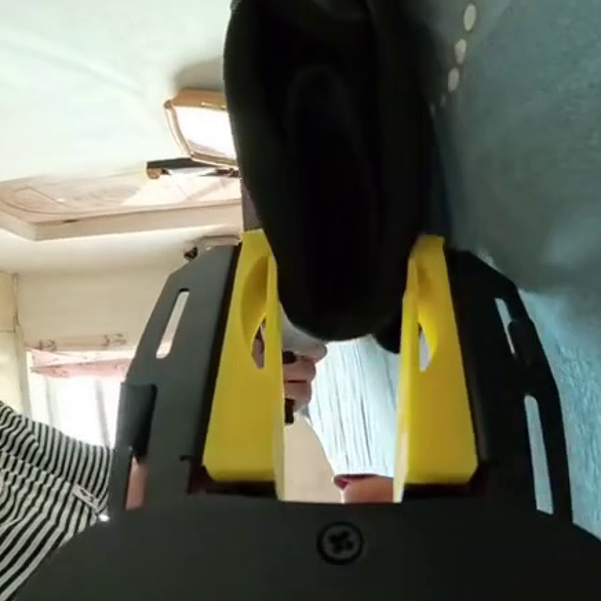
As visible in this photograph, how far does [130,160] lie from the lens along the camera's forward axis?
4.117 feet

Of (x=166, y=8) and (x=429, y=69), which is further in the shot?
(x=166, y=8)

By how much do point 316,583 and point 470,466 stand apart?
1.36 inches

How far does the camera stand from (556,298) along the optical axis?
0.088 meters

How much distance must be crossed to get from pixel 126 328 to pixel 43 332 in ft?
2.872

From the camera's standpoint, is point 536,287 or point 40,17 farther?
point 40,17

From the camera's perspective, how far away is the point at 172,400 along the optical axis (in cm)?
7.6

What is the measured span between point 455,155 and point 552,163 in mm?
57

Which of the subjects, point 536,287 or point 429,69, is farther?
point 429,69

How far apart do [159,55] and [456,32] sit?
0.844 meters

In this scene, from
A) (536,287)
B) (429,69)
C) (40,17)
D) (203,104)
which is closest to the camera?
(536,287)

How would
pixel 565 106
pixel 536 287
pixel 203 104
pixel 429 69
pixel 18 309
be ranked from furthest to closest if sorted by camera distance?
1. pixel 18 309
2. pixel 203 104
3. pixel 429 69
4. pixel 536 287
5. pixel 565 106

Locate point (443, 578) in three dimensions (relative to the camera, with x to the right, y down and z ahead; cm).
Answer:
(1.8, 3.9, 4.4)

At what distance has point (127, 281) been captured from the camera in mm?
3175

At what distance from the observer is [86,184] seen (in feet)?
5.130

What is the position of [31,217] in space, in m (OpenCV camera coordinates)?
(-1.627, -0.436, 1.978)

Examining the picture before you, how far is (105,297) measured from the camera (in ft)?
10.407

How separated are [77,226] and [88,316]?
124.1cm

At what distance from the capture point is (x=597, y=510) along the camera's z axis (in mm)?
74

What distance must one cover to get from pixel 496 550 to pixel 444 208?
134 mm

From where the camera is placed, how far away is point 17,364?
3146 millimetres

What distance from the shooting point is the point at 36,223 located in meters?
2.152

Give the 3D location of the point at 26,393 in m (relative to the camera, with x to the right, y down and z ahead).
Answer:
(-2.608, 0.954, 3.175)
